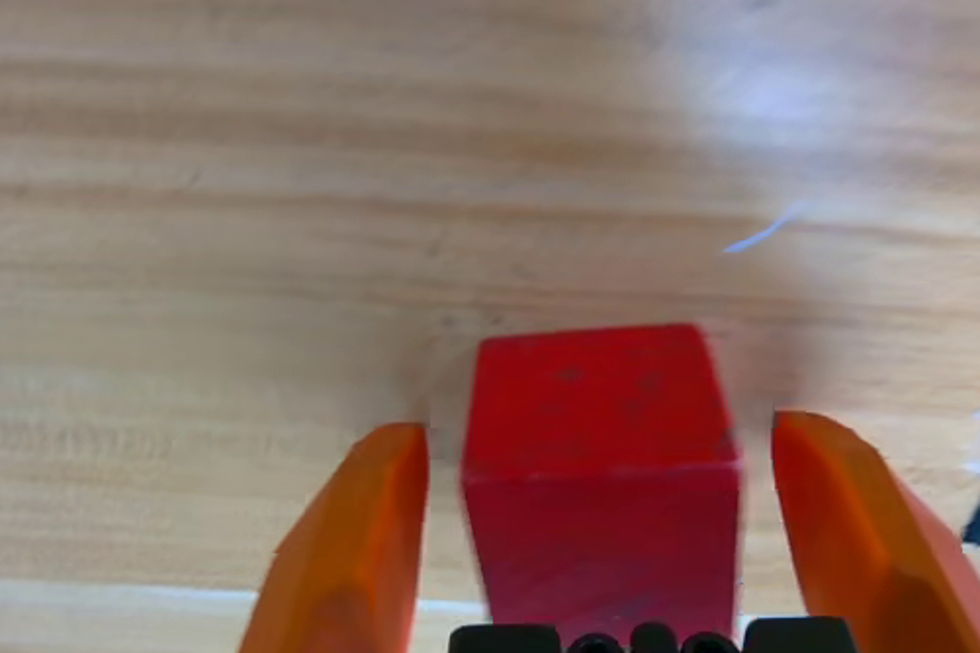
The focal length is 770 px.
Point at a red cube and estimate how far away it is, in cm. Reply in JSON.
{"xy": [595, 417], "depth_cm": 11.9}
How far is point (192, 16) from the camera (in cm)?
11.0
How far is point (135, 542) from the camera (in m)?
0.171
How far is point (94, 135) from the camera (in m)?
0.120
